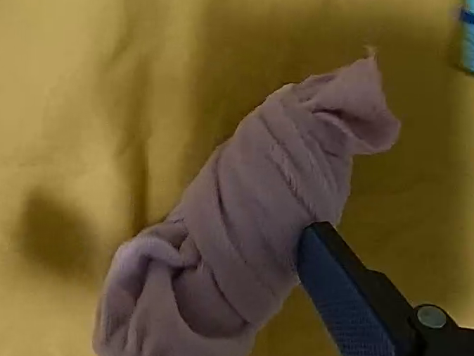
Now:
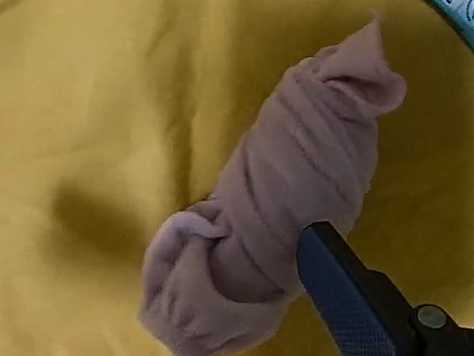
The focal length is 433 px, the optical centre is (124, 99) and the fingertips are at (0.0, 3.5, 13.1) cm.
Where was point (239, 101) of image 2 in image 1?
[201, 123]
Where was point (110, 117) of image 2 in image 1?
[64, 130]
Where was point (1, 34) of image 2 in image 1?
out of view
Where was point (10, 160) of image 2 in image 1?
out of view
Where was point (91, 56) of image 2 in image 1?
[49, 70]
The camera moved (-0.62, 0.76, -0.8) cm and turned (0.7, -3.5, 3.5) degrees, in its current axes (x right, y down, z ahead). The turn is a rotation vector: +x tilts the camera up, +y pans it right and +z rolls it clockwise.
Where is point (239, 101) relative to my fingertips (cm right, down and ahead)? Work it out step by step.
Match in image 1: (201, 123)
Lens distortion: small
Without the rotation = (201, 123) rotated by (-0.7, 3.5, -3.5) degrees = (230, 123)
Parallax in y = 123 − 101 = 22 px
Pixels from centre = 123 − 99 = 24 px
Depth = (focal length × move down − pixels from centre × move ahead) ÷ parallax = (433 × 0.76 − 24 × (-0.8)) ÷ 22 = (329.08 − (-19.2)) ÷ 22 = 348.28 ÷ 22 = 15.8 cm
Right of the camera = (x − centre x) × depth ÷ focal length = (239 − 124) × 15.8 ÷ 433 = 4.2 cm
Down from the camera = (y − centre y) × depth ÷ focal length = (101 − 99) × 15.8 ÷ 433 = 0.1 cm
Offset = (right, down, depth) − fingertips = (4.2, 0.1, 15.8) − (0.0, 3.5, 13.1) = (4.2, -3.4, 2.7) cm
Would the fingertips close on that exact spot? no
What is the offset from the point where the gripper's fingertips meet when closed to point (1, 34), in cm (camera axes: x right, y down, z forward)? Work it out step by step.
Match in image 1: out of view, so can't triangulate
Depth ≈ 16.3 cm
Right of the camera ≈ -4.8 cm
Down from the camera ≈ -2.5 cm
Offset = (right, down, depth) − fingertips = (-4.8, -2.5, 16.3) − (0.0, 3.5, 13.1) = (-4.8, -6.0, 3.2) cm
Would the fingertips close on that exact spot? no
